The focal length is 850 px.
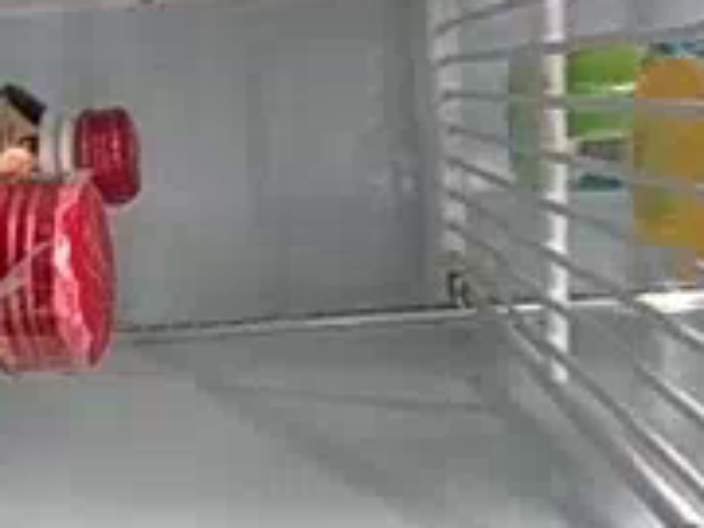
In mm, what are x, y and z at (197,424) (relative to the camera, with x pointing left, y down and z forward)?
(62, 64, 332)

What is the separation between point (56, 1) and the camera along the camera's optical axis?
0.442 m

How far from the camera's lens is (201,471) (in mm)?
289

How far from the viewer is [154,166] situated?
46.6 cm

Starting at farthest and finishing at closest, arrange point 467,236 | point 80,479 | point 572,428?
point 467,236 > point 572,428 > point 80,479

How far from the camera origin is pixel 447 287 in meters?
0.471

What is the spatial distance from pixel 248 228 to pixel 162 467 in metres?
0.207

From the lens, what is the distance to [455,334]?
1.418 ft

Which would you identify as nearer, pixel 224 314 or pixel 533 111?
pixel 533 111

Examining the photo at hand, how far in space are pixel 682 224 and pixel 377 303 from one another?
284 millimetres

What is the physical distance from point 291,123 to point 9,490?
0.260 metres

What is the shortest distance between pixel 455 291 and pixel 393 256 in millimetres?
43

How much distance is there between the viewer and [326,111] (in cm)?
46.9

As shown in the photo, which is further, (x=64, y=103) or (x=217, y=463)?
(x=64, y=103)

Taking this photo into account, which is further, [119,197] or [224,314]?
[224,314]

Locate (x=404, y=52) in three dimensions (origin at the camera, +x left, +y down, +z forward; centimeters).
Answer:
(-2.6, -11.3, 46.5)

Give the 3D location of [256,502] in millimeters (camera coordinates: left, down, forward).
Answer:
(31, 75, 266)

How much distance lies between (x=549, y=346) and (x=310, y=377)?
0.112 meters

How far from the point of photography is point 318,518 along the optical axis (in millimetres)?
255

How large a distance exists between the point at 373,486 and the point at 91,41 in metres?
0.300

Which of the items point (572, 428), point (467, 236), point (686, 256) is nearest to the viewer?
point (686, 256)

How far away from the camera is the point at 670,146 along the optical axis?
0.216 meters

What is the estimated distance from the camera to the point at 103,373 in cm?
39.9
